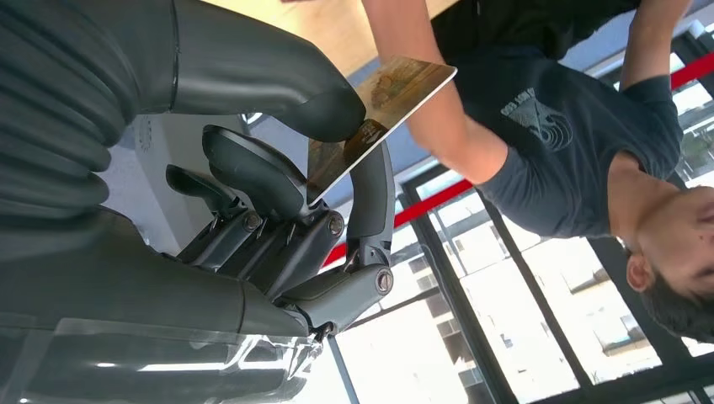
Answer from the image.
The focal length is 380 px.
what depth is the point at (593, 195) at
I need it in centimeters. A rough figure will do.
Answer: 60cm
